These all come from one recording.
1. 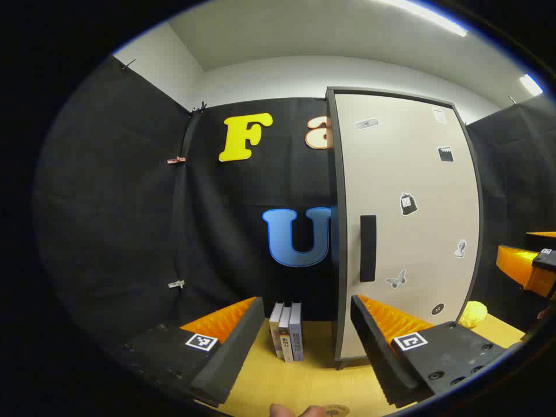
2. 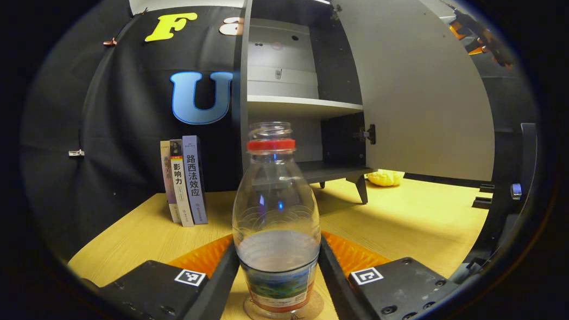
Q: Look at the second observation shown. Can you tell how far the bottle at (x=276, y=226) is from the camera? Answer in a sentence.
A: The bottle at (x=276, y=226) sits about 9.9 centimeters away.
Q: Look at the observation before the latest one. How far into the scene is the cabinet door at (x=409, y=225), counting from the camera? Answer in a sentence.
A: I'd estimate 28.2 centimeters.
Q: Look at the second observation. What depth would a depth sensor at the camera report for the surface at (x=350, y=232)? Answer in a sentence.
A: I'd say 33.2 centimeters.
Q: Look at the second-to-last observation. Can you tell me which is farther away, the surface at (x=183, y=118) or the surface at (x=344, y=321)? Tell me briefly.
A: The surface at (x=183, y=118).
